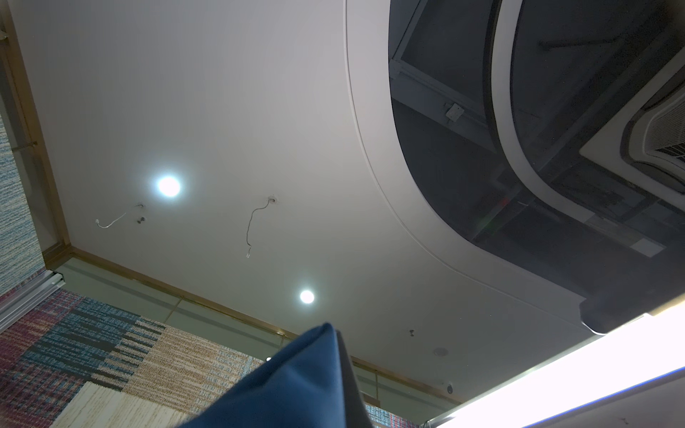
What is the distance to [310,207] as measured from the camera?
1.71 metres

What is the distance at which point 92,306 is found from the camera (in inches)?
22.11

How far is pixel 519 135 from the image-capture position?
1288 mm

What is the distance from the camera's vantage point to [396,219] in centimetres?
167.0

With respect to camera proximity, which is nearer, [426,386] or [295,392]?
[295,392]

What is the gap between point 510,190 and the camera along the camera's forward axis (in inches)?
74.02

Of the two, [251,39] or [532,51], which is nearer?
[251,39]

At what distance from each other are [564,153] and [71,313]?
2.44 meters

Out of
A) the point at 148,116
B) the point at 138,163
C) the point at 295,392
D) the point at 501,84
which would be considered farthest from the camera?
the point at 138,163

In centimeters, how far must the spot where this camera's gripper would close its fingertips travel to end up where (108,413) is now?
62.8

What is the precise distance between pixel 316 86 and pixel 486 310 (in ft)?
6.89

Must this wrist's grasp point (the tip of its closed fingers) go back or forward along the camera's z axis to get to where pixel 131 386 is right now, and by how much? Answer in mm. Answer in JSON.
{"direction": "forward", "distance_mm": 393}

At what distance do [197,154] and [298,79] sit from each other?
852mm

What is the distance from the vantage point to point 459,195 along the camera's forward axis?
1957mm

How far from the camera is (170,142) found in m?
1.60

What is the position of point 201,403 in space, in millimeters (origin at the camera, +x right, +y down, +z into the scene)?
(-271, 391, 511)

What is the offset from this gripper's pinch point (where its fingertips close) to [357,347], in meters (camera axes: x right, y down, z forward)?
(0.295, 1.310, 2.395)

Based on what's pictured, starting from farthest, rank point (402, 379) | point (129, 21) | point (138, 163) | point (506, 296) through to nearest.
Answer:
1. point (402, 379)
2. point (506, 296)
3. point (138, 163)
4. point (129, 21)

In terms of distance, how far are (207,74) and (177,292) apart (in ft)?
6.57

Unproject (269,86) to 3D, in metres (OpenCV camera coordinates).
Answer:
(-0.333, -0.631, 1.343)

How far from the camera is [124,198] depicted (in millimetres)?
1915

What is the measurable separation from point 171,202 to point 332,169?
1288 mm

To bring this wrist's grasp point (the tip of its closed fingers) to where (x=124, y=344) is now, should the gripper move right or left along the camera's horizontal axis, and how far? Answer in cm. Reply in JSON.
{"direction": "left", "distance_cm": 45.3}

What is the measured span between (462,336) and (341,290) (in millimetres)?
1206

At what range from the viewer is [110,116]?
1573 millimetres

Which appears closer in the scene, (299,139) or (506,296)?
(299,139)

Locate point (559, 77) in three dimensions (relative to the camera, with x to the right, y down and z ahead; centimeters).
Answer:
(179.4, -94.3, 186.7)
